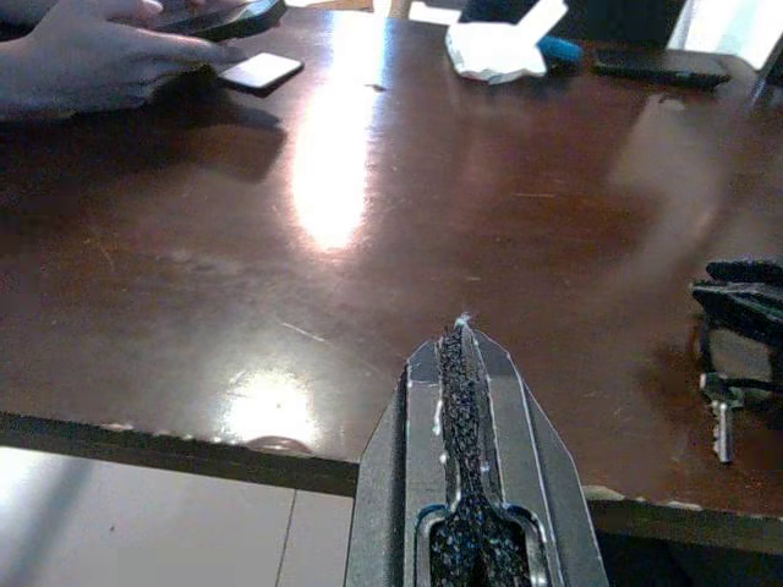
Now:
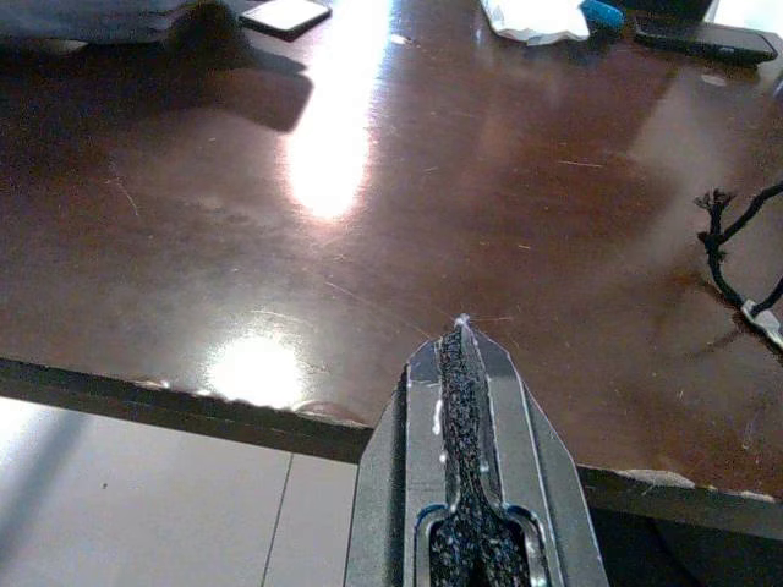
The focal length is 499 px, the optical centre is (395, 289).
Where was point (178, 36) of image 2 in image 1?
[158, 101]
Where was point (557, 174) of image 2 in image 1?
[511, 206]
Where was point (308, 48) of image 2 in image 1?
[280, 102]
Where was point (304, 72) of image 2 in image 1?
[276, 125]
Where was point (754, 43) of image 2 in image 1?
[710, 67]
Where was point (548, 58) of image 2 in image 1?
[511, 94]
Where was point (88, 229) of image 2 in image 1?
[67, 286]
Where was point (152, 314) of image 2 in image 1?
[121, 362]
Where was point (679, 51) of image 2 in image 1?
[639, 79]
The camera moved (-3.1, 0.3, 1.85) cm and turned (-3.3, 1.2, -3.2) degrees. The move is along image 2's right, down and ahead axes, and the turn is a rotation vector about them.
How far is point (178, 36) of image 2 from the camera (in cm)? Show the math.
In image 1: (158, 101)
Lens distortion: small
Without the rotation = (158, 101) rotated by (3.3, -1.2, 3.2) degrees = (151, 51)
Disparity in x = 151 - 178 = -27 px
Pixels from centre = 151 - 395 = -244 px
Depth = (focal length * move right - pixels from centre * move ahead) / disparity = (499 * (-3.1) - (-244) * 1.85) / (-27) = (-1546.9 - (-451.4)) / (-27) = -1095.5 / (-27) = 40.6 cm
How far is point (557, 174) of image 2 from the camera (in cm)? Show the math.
In image 1: (511, 206)
Lens distortion: small
Without the rotation = (511, 206) rotated by (3.3, -1.2, 3.2) degrees = (507, 183)
Disparity in x = 507 - 557 = -50 px
Pixels from centre = 507 - 395 = 112 px
Depth = (focal length * move right - pixels from centre * move ahead) / disparity = (499 * (-3.1) - 112 * 1.85) / (-50) = (-1546.9 - 207.2) / (-50) = -1754.1 / (-50) = 35.1 cm
